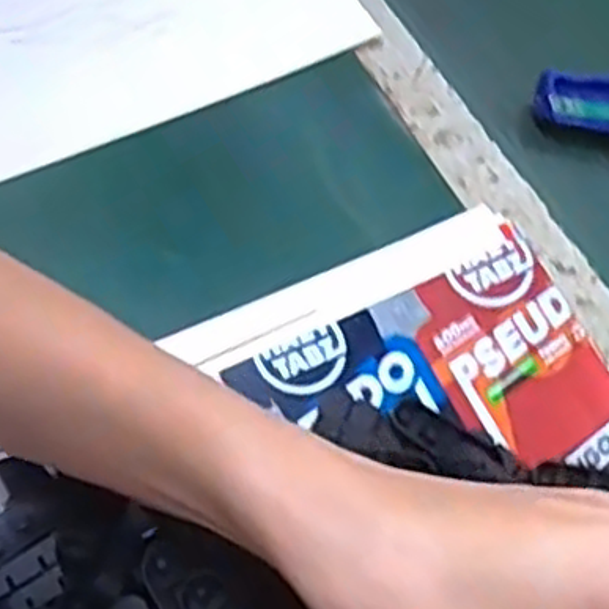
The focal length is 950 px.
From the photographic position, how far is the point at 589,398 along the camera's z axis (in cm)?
42.0

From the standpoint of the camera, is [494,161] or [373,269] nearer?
[373,269]

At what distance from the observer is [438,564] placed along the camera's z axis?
25.7 cm

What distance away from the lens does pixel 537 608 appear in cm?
25.2

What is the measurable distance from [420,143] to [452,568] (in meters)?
0.279

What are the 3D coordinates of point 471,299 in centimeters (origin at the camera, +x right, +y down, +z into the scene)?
(7.4, -0.3, 43.4)

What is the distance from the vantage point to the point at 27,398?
31.1 centimetres

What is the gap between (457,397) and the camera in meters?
0.418

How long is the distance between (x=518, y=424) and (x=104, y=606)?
7.37 inches

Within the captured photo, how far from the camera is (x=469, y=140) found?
49.5 centimetres

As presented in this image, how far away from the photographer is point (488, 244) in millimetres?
443

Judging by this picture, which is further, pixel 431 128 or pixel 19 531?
pixel 431 128

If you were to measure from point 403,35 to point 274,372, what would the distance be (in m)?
0.214

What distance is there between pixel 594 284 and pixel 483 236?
2.45 inches

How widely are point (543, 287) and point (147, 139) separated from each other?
0.658 ft

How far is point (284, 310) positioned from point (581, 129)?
197 mm

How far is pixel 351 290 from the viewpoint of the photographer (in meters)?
0.438

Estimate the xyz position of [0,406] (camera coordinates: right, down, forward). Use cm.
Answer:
(-10.1, 3.4, 31.7)

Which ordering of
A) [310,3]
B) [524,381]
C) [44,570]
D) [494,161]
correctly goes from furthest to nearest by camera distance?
[310,3], [494,161], [524,381], [44,570]

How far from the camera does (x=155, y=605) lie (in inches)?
13.01

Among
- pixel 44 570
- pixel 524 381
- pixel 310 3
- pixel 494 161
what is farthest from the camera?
pixel 310 3

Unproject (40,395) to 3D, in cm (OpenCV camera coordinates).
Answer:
(-8.5, 2.9, 30.8)

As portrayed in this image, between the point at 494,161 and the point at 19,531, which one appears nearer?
the point at 19,531
